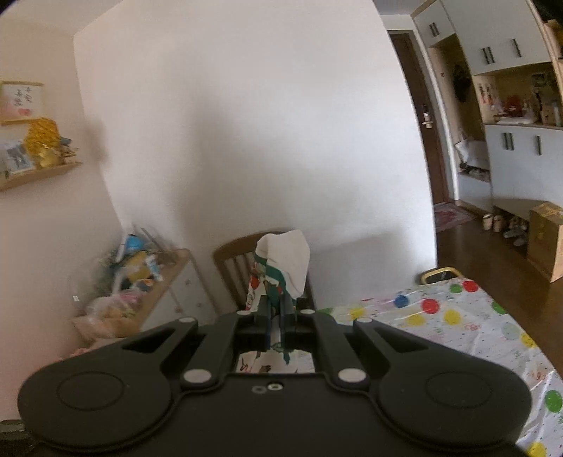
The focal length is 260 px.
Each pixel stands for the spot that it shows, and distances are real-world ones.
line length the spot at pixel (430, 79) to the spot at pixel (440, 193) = 50.6 in
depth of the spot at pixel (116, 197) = 47.1 in
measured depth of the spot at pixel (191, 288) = 46.8 in
